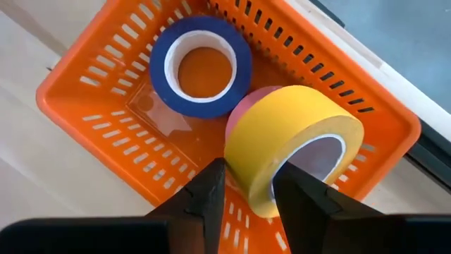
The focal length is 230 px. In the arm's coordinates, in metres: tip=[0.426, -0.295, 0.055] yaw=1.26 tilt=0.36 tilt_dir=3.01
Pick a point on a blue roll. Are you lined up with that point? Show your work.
Blue roll: pixel (201, 67)
Where the gripper would land: (253, 166)
Error right in the image: about -0.035 m
Error up in the image: about 0.060 m
Image right, in the arm's axes = (cos(yaw), sin(yaw)) = (cos(1.26), sin(1.26)) = (0.306, 0.952)
Image up, in the arm's axes = (-sin(yaw), cos(yaw)) = (-0.952, 0.306)
Move = error right * image right + error up * image up = -0.035 * (0.306, 0.952) + 0.060 * (-0.952, 0.306) = (-0.068, -0.015) m
Target = tip + move = (0.426, -0.295) + (-0.068, -0.015) = (0.358, -0.310) m
Length of the move = sqrt((-0.068)^2 + (-0.015)^2) = 0.070 m
Lined up (within 0.02 m)? 0.070 >= 0.02, so no
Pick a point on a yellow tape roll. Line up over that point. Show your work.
Yellow tape roll: pixel (296, 134)
Where the gripper would land: (253, 166)
Error right in the image: about 0.015 m
Error up in the image: about 0.016 m
Image right, in the arm's axes = (cos(yaw), sin(yaw)) = (cos(1.26), sin(1.26)) = (0.306, 0.952)
Image up, in the arm's axes = (-sin(yaw), cos(yaw)) = (-0.952, 0.306)
Move = error right * image right + error up * image up = 0.015 * (0.306, 0.952) + 0.016 * (-0.952, 0.306) = (-0.011, 0.019) m
Target = tip + move = (0.426, -0.295) + (-0.011, 0.019) = (0.415, -0.276) m
Length of the move = sqrt((-0.011)^2 + 0.019^2) = 0.022 m
Lined up already (within 0.02 m)? 0.022 >= 0.02, so no
